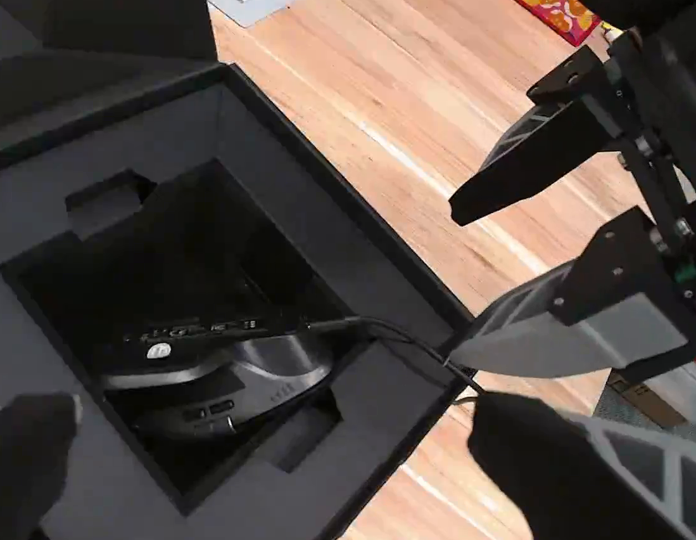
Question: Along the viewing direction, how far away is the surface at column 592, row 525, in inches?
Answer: 3.2 in

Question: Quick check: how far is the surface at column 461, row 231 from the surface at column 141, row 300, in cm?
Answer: 34.8 cm

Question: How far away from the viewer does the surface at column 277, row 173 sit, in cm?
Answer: 32.2 cm

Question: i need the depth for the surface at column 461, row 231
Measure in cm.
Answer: 59.2 cm

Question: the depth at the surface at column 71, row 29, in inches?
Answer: 16.1 in

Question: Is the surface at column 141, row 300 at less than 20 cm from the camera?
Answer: no

